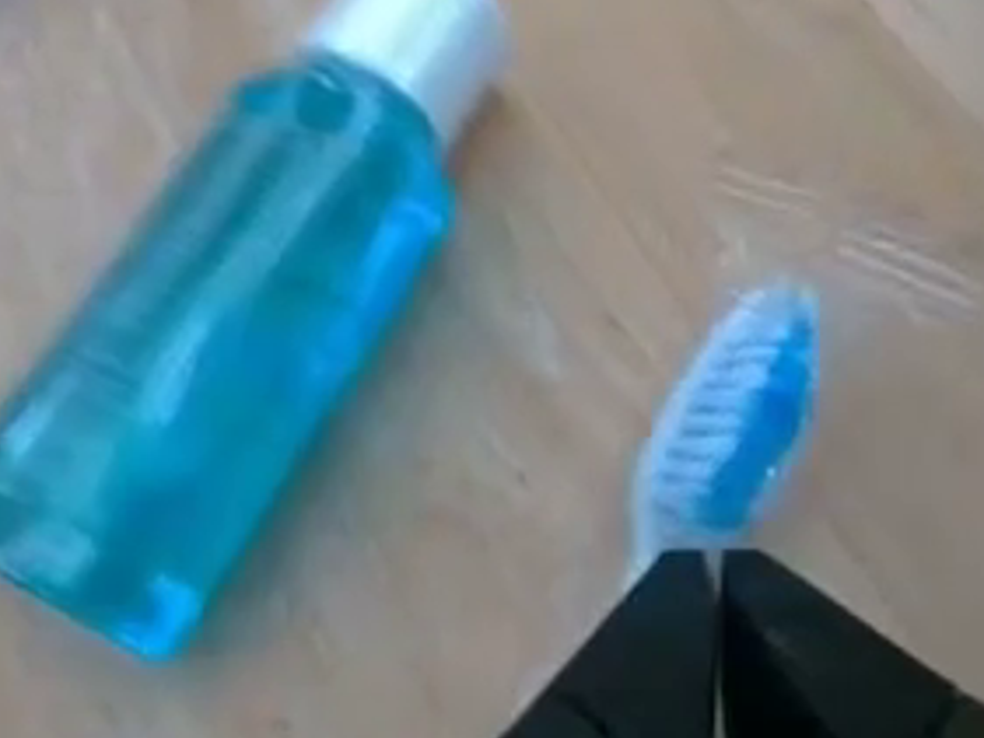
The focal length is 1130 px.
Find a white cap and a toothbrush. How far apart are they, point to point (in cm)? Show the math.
White cap: pixel (411, 22), depth ≈ 13.8 cm
Toothbrush: pixel (740, 407), depth ≈ 12.4 cm
Difference across the image ≈ 6.1 cm
Depth difference = 13.8 − 12.4 = 1.4 cm
Total distance = √(difference across the image² + depth difference²) = √(6.1² + 1.4²) = 6.3 cm
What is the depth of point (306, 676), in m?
0.125
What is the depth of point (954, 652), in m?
0.119
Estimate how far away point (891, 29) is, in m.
0.155
